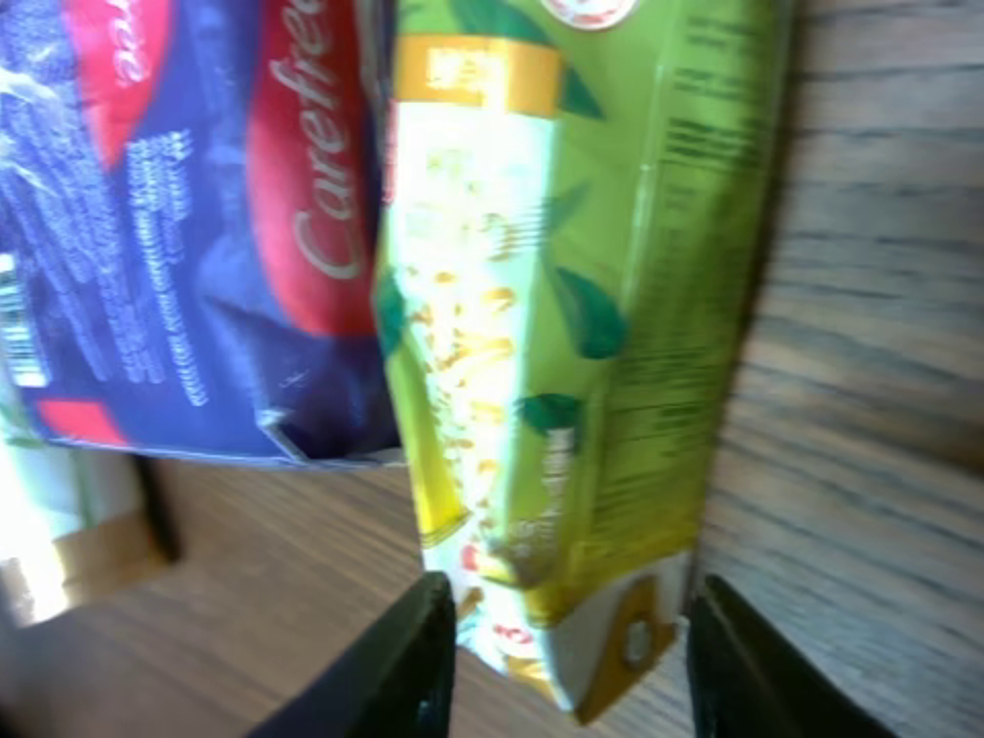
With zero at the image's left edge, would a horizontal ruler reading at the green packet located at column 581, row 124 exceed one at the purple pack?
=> Yes
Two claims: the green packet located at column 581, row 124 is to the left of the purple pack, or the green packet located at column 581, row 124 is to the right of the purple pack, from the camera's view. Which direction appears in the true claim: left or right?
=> Right
